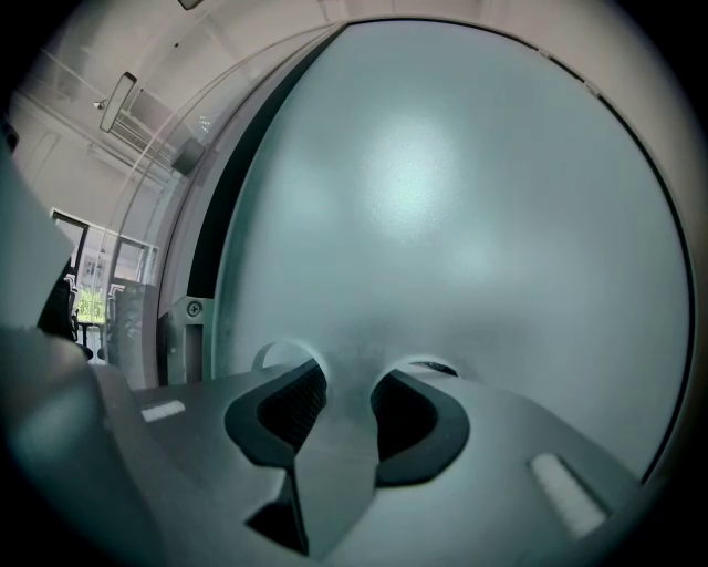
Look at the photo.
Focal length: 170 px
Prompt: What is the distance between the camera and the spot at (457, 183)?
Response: around 9.3 cm

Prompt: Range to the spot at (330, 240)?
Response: around 10.4 cm

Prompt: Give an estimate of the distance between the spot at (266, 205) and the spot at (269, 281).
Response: around 5.9 cm

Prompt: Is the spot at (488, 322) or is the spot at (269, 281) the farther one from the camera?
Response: the spot at (269, 281)

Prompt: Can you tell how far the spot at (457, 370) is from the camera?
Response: around 8.5 cm

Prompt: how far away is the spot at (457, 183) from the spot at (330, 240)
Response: around 9.4 cm

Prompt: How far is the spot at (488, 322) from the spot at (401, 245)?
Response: around 7.2 cm

